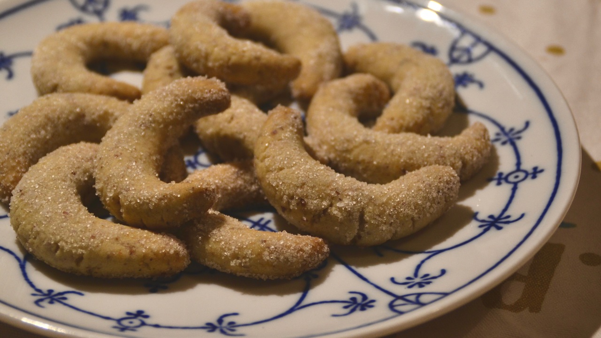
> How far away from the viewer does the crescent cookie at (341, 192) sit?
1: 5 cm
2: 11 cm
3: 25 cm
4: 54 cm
3
